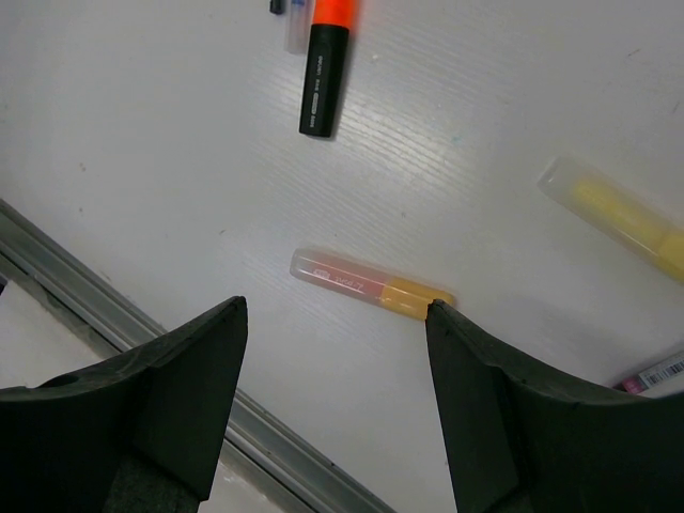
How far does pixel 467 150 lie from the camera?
271 mm

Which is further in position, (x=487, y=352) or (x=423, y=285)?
(x=423, y=285)

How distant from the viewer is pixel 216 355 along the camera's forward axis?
0.379 feet

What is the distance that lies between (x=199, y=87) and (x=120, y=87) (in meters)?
0.085

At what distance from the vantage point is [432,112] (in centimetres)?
27.6

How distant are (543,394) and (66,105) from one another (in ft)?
1.521

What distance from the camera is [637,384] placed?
9.63 inches

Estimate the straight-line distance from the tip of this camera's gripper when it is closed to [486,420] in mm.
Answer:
77

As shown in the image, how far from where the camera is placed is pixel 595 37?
241 mm

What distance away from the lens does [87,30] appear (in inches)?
14.51

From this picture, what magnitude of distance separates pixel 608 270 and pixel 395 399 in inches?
6.48

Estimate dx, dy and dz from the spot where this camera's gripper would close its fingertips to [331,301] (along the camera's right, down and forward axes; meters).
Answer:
(-0.009, 0.017, 0.165)

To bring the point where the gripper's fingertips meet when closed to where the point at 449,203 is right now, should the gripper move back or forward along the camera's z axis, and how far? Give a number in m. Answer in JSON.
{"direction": "forward", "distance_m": 0.129}

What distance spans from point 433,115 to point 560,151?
0.268 feet

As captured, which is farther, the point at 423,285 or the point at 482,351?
the point at 423,285

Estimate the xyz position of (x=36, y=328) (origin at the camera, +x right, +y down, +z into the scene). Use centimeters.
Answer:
(-31.7, 7.6, 41.8)

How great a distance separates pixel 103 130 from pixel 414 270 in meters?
0.305

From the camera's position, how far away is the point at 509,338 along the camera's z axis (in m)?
0.274

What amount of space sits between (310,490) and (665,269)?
29.9cm

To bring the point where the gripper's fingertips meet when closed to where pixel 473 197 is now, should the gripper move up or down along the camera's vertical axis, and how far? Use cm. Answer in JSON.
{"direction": "up", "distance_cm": 5.6}

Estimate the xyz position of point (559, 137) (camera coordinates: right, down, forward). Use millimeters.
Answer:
(126, -70, 252)

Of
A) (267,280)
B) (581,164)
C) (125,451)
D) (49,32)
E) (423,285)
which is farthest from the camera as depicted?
(49,32)

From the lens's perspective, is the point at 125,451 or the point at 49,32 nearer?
the point at 125,451

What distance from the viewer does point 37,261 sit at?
0.422 meters

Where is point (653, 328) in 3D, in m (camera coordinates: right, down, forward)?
(0.179, 0.044, 0.245)

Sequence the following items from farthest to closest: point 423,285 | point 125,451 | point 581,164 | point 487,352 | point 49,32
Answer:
1. point 49,32
2. point 423,285
3. point 581,164
4. point 487,352
5. point 125,451

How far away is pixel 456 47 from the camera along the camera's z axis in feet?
0.877
